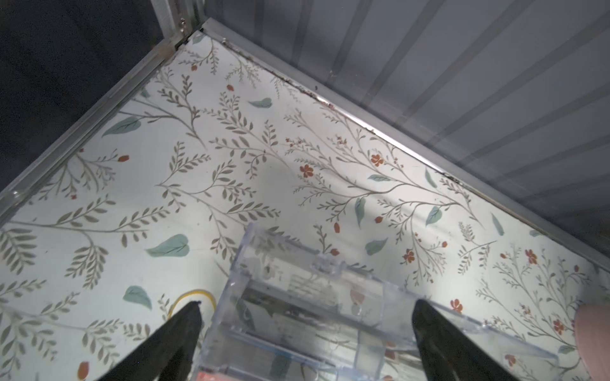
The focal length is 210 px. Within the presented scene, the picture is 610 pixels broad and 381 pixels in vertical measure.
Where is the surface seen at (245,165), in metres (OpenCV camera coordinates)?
(-0.061, -0.024, 0.220)

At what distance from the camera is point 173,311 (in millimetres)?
168

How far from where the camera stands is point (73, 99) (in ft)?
0.717

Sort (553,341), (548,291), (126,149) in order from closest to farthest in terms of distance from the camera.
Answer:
(126,149) → (553,341) → (548,291)

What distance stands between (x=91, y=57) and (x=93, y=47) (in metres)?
0.010

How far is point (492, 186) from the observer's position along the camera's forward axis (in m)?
0.330

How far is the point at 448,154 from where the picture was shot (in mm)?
317

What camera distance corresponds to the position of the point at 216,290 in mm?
180

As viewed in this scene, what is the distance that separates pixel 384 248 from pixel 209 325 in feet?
0.583

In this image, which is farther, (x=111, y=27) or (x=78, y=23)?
(x=111, y=27)

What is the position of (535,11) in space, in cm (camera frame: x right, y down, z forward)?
(18.6, -13.5, 17.2)

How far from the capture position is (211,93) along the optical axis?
23.5 centimetres

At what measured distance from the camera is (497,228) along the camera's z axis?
28.0 centimetres

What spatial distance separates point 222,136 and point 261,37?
15.4cm

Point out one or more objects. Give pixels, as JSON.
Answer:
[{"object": "clear compartmented box", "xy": [314, 270]}]

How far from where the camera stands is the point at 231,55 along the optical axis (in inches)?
10.14

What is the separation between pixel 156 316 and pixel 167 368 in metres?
0.113

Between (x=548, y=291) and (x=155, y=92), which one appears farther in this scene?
(x=548, y=291)
